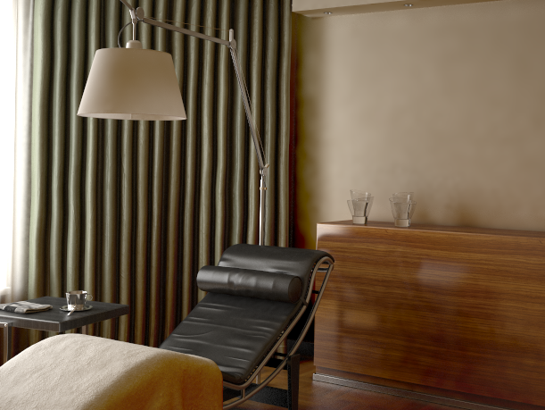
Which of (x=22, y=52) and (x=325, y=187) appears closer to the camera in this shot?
(x=22, y=52)

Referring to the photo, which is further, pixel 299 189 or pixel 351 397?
pixel 299 189

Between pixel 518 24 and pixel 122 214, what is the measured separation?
2.51 metres

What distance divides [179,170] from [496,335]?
6.85ft

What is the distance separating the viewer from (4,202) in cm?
459

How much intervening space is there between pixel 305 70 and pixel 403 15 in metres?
0.75

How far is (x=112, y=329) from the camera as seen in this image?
4710 mm

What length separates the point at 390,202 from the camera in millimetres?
4338

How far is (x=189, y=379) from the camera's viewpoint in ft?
10.1

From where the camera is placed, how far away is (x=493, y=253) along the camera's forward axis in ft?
12.8

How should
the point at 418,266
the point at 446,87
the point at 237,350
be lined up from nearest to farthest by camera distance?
the point at 237,350 < the point at 418,266 < the point at 446,87

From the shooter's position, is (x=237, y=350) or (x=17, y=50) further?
(x=17, y=50)

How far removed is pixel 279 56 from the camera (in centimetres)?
488

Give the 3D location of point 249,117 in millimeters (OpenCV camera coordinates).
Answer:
(-122, -468, 4206)

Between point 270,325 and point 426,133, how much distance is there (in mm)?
1594

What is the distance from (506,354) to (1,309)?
2436 millimetres

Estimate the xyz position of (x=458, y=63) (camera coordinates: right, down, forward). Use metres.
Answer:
(1.06, -0.81, 4.43)

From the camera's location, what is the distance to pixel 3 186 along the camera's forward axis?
457 centimetres

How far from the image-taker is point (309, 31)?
5002 mm

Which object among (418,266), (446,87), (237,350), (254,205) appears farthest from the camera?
(254,205)

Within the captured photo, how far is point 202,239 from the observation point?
15.9 ft

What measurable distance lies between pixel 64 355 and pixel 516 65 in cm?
277

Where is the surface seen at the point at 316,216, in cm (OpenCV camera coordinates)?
(28, 7, 501)
